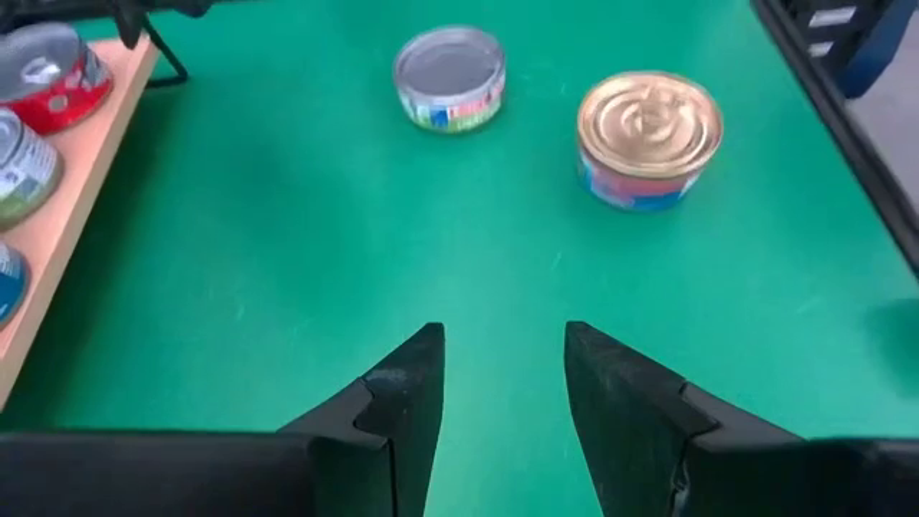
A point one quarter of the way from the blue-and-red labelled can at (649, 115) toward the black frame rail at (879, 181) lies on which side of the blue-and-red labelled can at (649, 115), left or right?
right
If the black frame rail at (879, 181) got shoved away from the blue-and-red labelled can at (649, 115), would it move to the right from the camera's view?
yes
